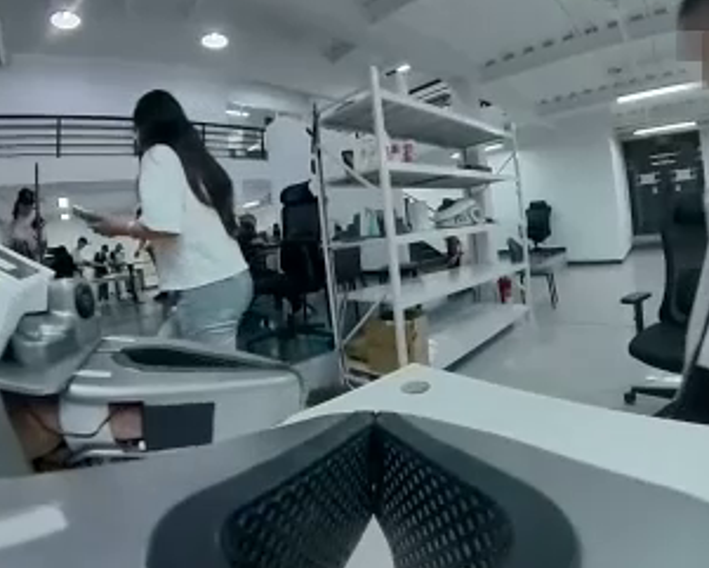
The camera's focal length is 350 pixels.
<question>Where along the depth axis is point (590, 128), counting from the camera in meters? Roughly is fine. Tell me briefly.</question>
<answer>Its depth is about 4.2 meters.</answer>
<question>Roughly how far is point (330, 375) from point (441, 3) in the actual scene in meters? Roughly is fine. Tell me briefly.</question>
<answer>roughly 2.6 meters</answer>
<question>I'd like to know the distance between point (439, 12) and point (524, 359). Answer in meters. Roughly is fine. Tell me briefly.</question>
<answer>Straight line: 2.5 meters.</answer>
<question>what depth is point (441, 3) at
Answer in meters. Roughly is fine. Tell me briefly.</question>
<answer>It's roughly 2.0 meters from the lens.</answer>
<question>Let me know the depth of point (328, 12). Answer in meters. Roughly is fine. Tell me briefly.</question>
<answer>Maybe 1.9 meters.</answer>
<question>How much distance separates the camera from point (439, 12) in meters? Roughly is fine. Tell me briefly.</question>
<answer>The camera is 2.1 meters from point (439, 12).</answer>
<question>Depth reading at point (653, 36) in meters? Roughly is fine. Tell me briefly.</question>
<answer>1.9 meters from the camera.</answer>
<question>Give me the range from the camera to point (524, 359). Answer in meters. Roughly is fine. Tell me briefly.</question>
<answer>Looks like 2.0 meters.</answer>
